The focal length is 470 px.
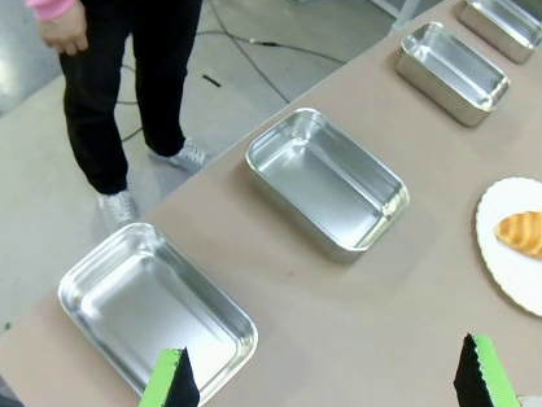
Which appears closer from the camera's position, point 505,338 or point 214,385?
point 214,385

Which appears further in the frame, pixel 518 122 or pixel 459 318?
pixel 518 122

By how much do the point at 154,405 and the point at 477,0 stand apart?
1.044 meters

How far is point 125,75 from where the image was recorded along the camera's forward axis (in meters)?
1.795

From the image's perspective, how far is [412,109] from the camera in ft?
2.312

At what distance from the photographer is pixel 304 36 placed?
6.757 feet

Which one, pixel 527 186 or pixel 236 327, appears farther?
pixel 527 186

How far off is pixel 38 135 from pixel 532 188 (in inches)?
63.60

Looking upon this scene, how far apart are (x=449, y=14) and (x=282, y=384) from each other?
0.777m

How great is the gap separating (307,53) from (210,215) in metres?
1.616

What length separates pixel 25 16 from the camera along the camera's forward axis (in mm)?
1901

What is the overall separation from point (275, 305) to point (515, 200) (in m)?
0.400

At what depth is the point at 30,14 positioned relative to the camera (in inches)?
75.12

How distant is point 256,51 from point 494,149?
1.450 metres

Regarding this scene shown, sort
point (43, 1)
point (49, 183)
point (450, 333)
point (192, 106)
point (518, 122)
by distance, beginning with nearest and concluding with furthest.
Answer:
point (450, 333), point (43, 1), point (518, 122), point (49, 183), point (192, 106)

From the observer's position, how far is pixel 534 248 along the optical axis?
0.577 metres

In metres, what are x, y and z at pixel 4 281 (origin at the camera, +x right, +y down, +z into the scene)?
(-0.866, 0.242, 1.343)

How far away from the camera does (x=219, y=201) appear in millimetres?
568

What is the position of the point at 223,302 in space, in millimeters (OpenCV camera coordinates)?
(-47, 97, 453)

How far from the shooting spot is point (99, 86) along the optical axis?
1.006m

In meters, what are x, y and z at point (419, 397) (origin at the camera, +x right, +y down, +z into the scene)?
(0.168, 0.220, 0.486)

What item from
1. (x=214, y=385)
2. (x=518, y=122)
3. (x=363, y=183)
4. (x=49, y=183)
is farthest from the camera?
(x=49, y=183)

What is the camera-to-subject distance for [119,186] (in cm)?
142.1
